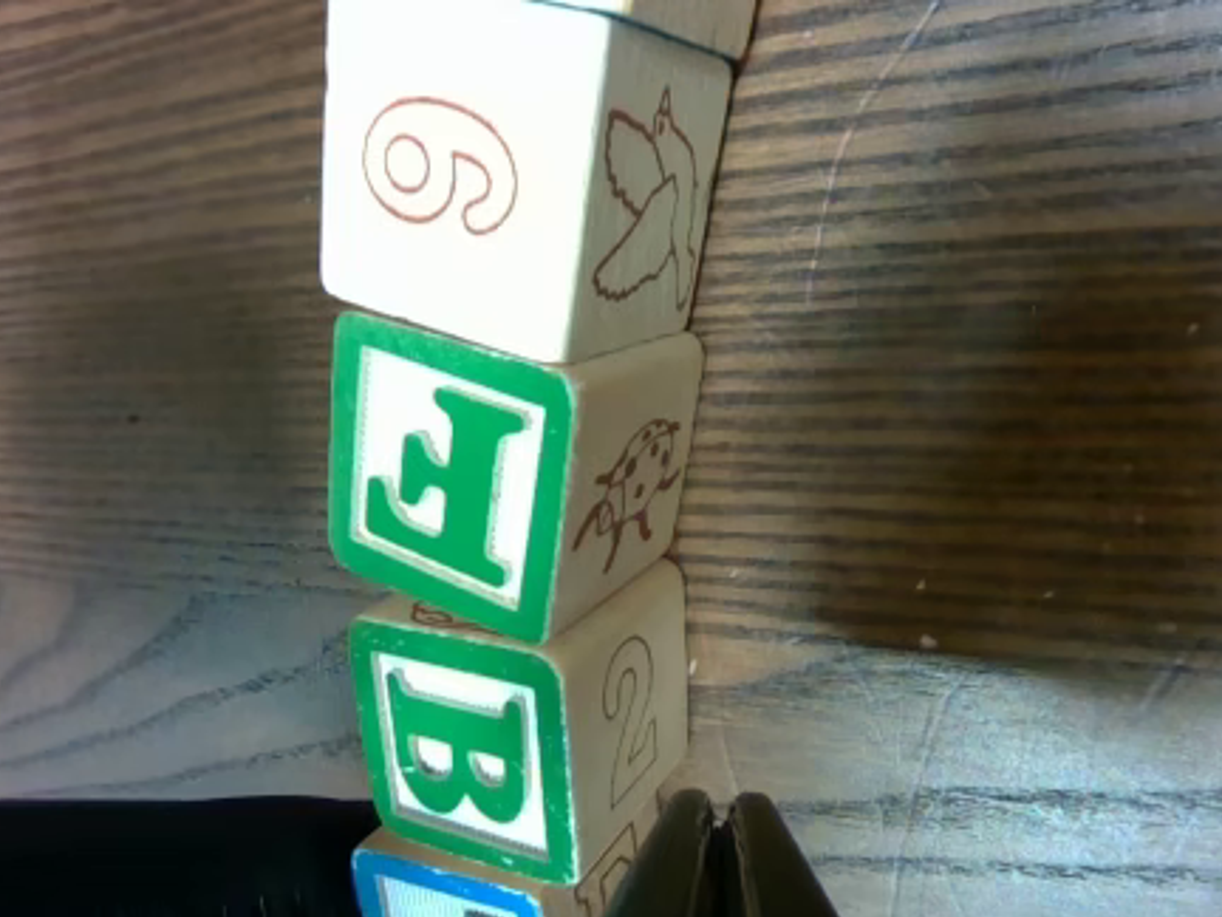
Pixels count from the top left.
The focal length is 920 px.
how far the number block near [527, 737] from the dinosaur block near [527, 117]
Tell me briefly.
From the number block near [527, 737] to the dinosaur block near [527, 117] it is 6.2 centimetres.
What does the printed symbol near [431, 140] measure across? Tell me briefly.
For the printed symbol near [431, 140], the width is 1.1 centimetres.
